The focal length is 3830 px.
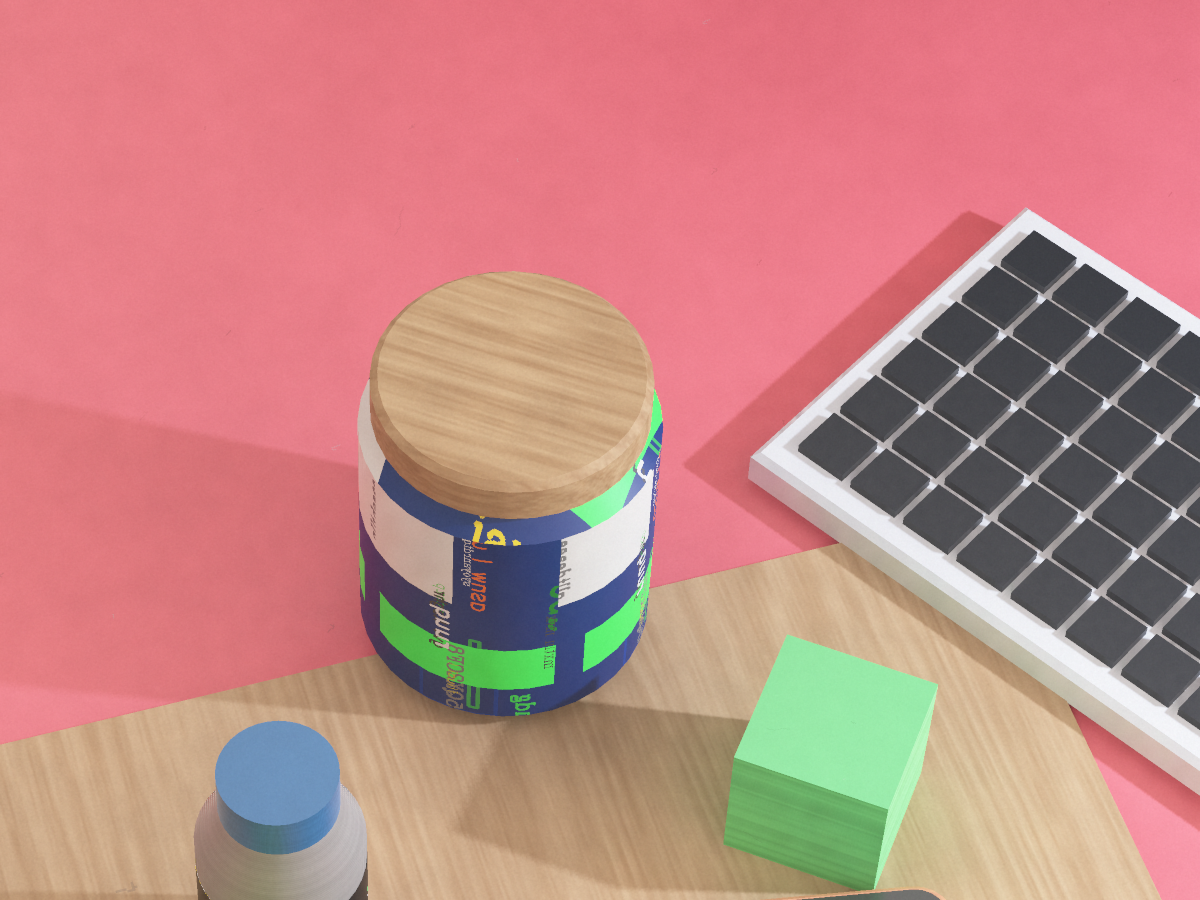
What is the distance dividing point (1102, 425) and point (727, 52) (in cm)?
19.1

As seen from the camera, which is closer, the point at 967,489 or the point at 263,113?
the point at 967,489

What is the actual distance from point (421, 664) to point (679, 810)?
0.079 metres

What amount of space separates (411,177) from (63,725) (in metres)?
0.221

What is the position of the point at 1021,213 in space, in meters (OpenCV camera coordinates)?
(0.127, -0.071, 1.151)

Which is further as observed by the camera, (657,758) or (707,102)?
(707,102)

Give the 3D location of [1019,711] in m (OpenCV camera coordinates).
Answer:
(0.115, 0.072, 1.052)

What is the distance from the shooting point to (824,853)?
39.63 inches

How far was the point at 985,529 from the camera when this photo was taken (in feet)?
3.516

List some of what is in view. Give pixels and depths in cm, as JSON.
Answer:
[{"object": "jar", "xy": [507, 493], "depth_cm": 96.4}, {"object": "bottle", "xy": [280, 821], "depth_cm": 91.2}]

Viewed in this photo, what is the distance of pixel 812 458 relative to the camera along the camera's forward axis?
1.087 meters

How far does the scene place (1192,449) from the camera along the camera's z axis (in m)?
1.093

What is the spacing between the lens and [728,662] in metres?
1.058

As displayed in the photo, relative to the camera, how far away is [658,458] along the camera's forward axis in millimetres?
997

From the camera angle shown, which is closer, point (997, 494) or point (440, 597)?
point (440, 597)

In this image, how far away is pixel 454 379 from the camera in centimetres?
98.3

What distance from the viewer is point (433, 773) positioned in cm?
103.1

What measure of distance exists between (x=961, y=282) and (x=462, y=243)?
150mm
